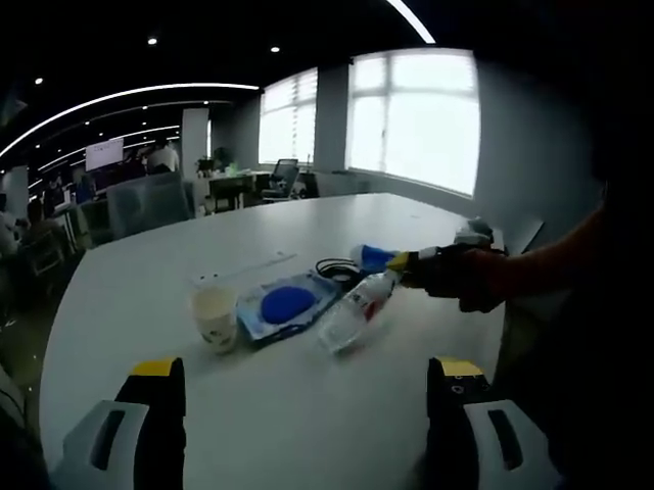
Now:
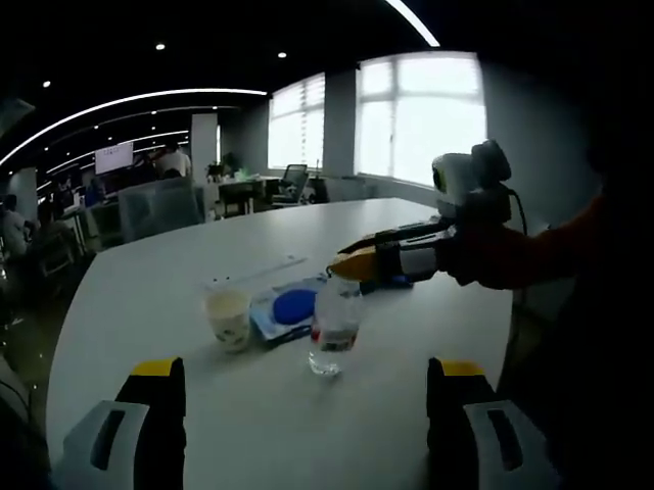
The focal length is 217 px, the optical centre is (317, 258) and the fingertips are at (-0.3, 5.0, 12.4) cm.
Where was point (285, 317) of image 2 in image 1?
[273, 316]
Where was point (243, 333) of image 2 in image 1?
[230, 333]
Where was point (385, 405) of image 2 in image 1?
[381, 404]
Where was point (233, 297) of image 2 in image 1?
[220, 295]
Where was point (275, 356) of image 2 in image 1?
[264, 356]
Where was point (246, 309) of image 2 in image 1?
[233, 308]
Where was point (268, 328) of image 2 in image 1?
[255, 327]
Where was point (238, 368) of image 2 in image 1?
[225, 369]
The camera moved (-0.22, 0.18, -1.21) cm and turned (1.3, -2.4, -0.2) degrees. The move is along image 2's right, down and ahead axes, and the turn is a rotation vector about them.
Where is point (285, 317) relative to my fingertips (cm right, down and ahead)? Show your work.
Same point in image 1: (273, 316)
Lens distortion: small
Corrected for the turn = (273, 316) rotated by (-1.3, 2.4, 0.2) degrees = (282, 321)
Disparity in y = 321 − 317 = 4 px, too small to triangulate
Estimated depth ≈ 37.7 cm
Right of the camera ≈ -5.8 cm
Down from the camera ≈ 10.7 cm
Offset = (right, down, depth) − fingertips = (-5.8, 10.7, 37.7) − (-0.3, 5.0, 12.4) = (-5.5, 5.7, 25.3) cm
If I closed now, would that point be between the fingertips? no
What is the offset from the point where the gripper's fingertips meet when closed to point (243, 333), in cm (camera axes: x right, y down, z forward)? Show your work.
Same point in image 1: (230, 333)
Lens distortion: small
Corrected for the turn = (230, 333) rotated by (-1.3, 2.4, 0.2) degrees = (239, 337)
Disparity in x = 239 − 243 = -4 px, too small to triangulate
Estimated depth ≈ 29.5 cm
Right of the camera ≈ -10.9 cm
Down from the camera ≈ 11.1 cm
Offset = (right, down, depth) − fingertips = (-10.9, 11.1, 29.5) − (-0.3, 5.0, 12.4) = (-10.6, 6.1, 17.1) cm
If I closed now, would that point be between the fingertips? no
